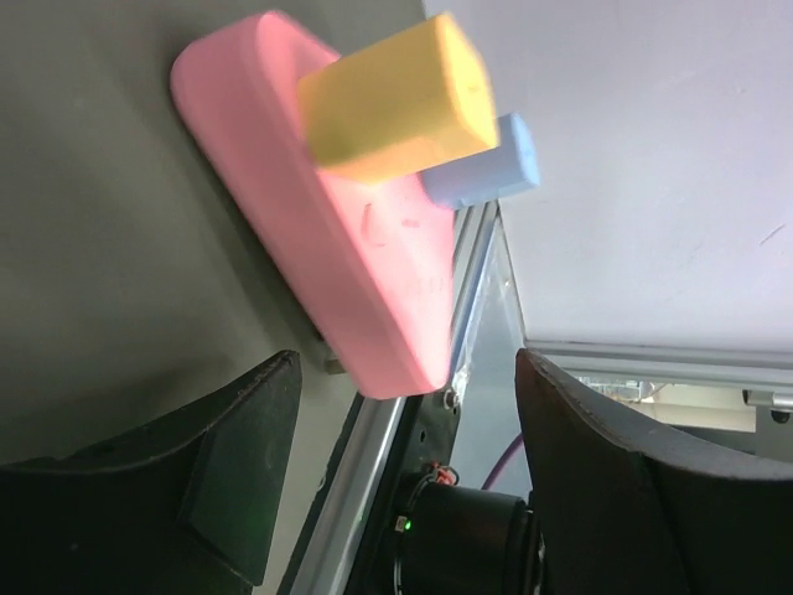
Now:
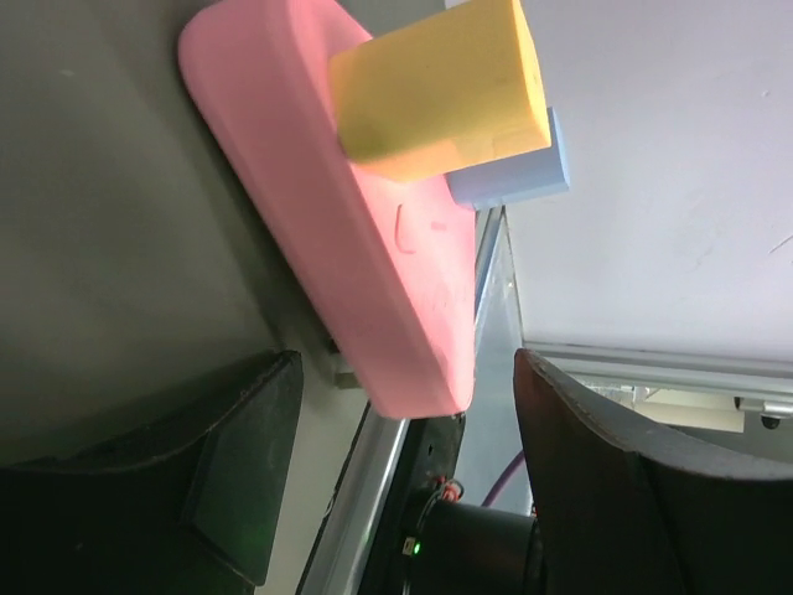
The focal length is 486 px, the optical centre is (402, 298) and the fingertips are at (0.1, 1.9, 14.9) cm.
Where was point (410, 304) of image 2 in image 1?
[381, 291]
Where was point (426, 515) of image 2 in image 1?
[417, 495]
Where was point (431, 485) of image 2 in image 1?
[424, 470]
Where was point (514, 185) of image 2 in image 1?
[480, 184]
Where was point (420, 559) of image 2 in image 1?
[411, 536]
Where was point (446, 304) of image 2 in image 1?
[420, 293]
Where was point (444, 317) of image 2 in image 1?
[418, 305]
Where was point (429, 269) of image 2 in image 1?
[401, 261]
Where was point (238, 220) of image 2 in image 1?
[228, 223]
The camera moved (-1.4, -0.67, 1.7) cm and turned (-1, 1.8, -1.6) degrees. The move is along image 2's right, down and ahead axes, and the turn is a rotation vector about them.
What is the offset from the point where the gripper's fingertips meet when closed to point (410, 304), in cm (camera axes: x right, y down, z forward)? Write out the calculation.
Match in image 1: (381, 291)
Lens distortion: small
Without the rotation = (381, 291) rotated by (1, -1.8, 1.6) degrees = (366, 282)
Shift in x = 366 - 410 = -44 px
Pixels from centre = 366 - 402 = -36 px
Depth = (focal length · move right - pixels from centre · move ahead) / shift = (486 · (-1.4) - (-36) · 1.7) / (-44) = (-680.4 - (-61.2)) / (-44) = -619.2 / (-44) = 14.1 cm
Right of the camera = (x - centre x) · depth / focal length = (410 - 402) · 14.1 / 486 = 0.2 cm
Down from the camera = (y - centre y) · depth / focal length = (304 - 298) · 14.1 / 486 = 0.2 cm
Offset = (right, down, depth) - fingertips = (0.2, 0.2, 14.1) - (0.1, 1.9, 14.9) = (0.1, -1.7, -0.8) cm
Would closing now pinch that exact spot? maybe
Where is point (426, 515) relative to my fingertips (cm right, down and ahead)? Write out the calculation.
Match in image 1: (417, 495)
Lens distortion: small
Without the rotation = (417, 495) rotated by (1, -1.8, 1.6) degrees = (396, 485)
Shift in x = 396 - 426 = -30 px
Pixels from centre = 396 - 402 = -6 px
Depth = (focal length · move right - pixels from centre · move ahead) / shift = (486 · (-1.4) - (-6) · 1.7) / (-30) = (-680.4 - (-10.2)) / (-30) = -670.2 / (-30) = 22.3 cm
Right of the camera = (x - centre x) · depth / focal length = (426 - 402) · 22.3 / 486 = 1.1 cm
Down from the camera = (y - centre y) · depth / focal length = (515 - 298) · 22.3 / 486 = 10.0 cm
Offset = (right, down, depth) - fingertips = (1.1, 10.0, 22.3) - (0.1, 1.9, 14.9) = (1.0, 8.1, 7.4) cm
Would closing now pinch that exact spot? no
